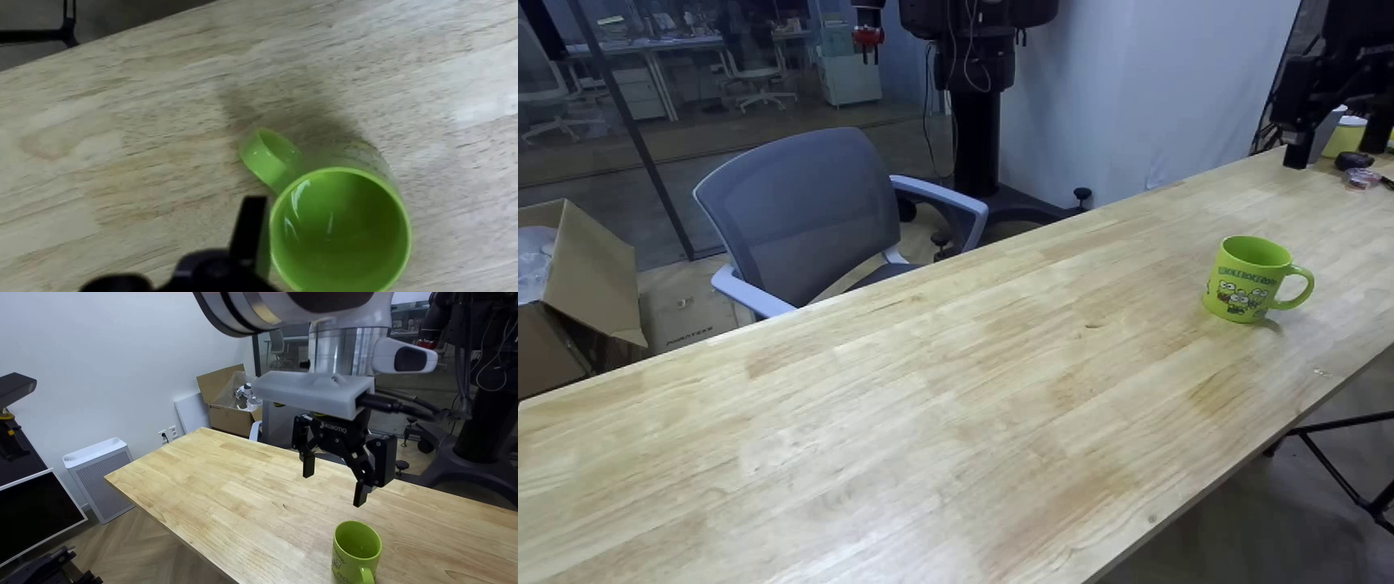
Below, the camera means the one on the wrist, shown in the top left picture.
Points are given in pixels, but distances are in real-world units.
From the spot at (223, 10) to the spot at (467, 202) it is 23 cm.
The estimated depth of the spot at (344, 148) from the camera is 36 cm.
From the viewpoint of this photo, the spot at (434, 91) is 38 cm away.
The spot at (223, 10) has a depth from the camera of 39 cm.
